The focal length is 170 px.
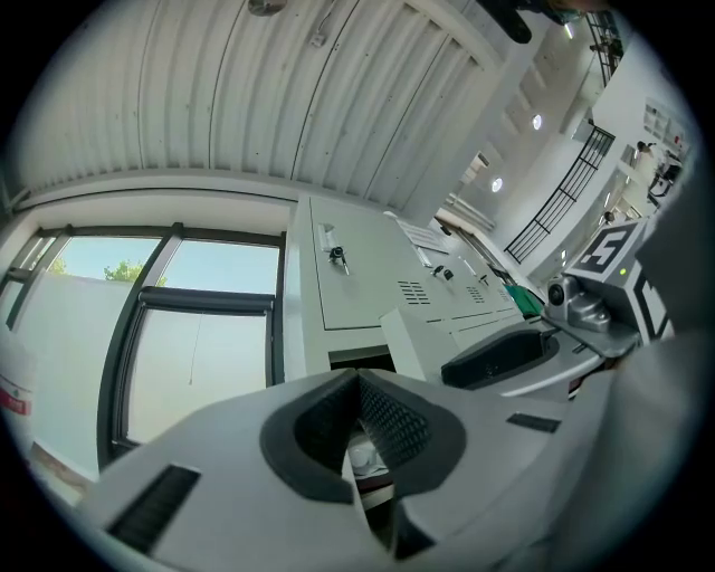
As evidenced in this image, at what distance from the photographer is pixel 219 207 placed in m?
0.99

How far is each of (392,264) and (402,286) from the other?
0.07m

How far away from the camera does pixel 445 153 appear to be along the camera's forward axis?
1.22m

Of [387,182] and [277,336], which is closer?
[277,336]

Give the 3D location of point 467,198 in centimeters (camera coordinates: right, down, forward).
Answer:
(365.6, -275.6, 458.2)

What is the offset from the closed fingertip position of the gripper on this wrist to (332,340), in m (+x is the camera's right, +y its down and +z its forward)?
(-0.038, 0.022, 0.104)

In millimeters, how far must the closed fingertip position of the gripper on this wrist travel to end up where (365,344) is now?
123

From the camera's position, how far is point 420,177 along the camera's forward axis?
1.50 meters

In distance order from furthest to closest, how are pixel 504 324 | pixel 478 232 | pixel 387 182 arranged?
1. pixel 478 232
2. pixel 387 182
3. pixel 504 324

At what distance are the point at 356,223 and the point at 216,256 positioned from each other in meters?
1.19

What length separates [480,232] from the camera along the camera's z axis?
5.11 metres

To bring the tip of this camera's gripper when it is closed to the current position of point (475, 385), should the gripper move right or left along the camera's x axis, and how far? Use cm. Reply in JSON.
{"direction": "right", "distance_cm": 9.3}

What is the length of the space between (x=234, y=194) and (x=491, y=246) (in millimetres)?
6788

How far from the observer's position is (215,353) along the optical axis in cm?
63.5

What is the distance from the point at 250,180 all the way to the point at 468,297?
4.937 feet

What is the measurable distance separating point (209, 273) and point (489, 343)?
1.36 m

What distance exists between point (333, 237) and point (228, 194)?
122.1 centimetres

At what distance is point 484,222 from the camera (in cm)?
519.5

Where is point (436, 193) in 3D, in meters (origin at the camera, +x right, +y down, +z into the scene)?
(0.779, -0.857, 1.428)

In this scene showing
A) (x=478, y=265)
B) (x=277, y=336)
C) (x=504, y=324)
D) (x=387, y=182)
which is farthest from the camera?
(x=387, y=182)

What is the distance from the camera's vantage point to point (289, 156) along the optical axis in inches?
44.15

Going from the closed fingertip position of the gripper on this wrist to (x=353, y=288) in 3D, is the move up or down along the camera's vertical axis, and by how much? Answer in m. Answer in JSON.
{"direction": "up", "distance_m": 0.043}

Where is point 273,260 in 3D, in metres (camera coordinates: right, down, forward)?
(-0.631, -0.167, 1.215)

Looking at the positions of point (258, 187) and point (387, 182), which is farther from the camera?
point (387, 182)

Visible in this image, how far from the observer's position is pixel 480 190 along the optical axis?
4432 mm

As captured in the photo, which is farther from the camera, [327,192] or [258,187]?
[327,192]

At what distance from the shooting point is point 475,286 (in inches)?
20.13
